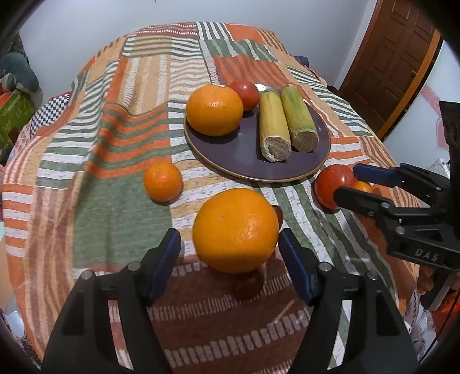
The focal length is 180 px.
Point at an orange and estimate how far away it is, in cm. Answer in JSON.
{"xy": [235, 226], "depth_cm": 10.4}
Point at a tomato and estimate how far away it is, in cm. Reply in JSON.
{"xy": [336, 175], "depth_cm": 14.8}
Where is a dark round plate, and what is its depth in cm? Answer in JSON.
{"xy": [235, 153], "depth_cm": 19.5}
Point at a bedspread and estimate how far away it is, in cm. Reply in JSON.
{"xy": [79, 209], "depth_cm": 12.9}
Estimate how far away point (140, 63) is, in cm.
27.3
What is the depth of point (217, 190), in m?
0.169
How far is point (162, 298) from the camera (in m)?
0.111
